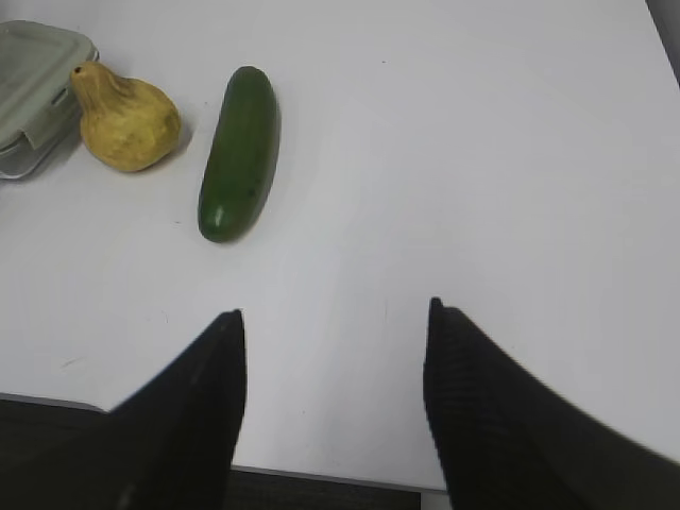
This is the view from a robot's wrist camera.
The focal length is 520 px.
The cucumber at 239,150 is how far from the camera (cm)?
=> 40.2
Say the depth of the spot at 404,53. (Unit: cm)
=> 52.9
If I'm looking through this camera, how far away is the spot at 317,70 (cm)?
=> 51.3
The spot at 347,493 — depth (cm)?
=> 31.5
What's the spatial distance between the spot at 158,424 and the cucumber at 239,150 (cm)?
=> 34.5
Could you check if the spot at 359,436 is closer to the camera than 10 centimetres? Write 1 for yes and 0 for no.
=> 0
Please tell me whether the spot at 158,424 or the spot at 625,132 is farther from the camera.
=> spot at 625,132
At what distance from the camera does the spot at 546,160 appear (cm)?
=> 45.1
